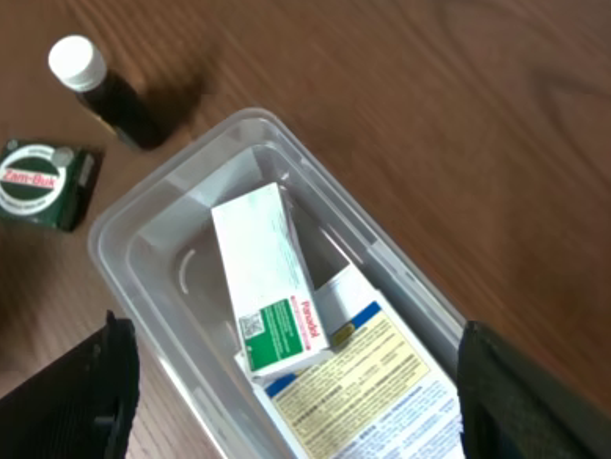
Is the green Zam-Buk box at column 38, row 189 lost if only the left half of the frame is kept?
No.

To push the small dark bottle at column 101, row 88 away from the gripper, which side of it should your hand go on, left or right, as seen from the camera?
Right.

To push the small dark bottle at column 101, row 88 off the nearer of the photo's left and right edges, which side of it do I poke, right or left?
Right.

